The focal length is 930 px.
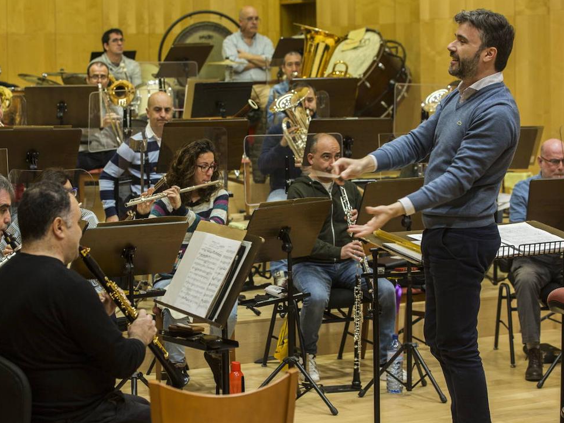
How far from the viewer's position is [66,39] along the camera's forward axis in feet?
35.7

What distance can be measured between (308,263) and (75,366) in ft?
7.98

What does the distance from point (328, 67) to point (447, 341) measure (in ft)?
18.8

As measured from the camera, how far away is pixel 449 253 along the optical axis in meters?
3.02

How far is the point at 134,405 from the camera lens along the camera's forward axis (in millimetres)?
2711

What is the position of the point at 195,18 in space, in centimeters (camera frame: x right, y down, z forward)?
(-102, -228, 1094)

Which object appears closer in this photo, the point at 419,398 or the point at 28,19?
the point at 419,398

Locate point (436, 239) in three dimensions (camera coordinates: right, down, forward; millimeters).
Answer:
(505, 91, 3052)

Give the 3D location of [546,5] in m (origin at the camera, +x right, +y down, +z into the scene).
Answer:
(2.36, -1.84, 8.39)

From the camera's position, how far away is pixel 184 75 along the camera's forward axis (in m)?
8.31

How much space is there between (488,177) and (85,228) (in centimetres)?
160

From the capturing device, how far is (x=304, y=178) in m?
4.95

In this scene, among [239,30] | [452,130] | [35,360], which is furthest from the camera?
[239,30]

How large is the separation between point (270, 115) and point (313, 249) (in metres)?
2.32

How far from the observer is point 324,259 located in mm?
4834

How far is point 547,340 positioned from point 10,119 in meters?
4.14

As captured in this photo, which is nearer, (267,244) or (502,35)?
(502,35)

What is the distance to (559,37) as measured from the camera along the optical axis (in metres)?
8.31

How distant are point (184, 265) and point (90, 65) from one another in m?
4.81

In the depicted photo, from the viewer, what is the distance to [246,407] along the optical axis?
206cm

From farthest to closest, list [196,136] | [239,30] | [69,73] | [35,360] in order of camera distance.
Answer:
1. [239,30]
2. [69,73]
3. [196,136]
4. [35,360]

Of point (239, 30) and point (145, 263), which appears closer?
point (145, 263)

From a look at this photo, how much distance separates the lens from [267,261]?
14.0 feet
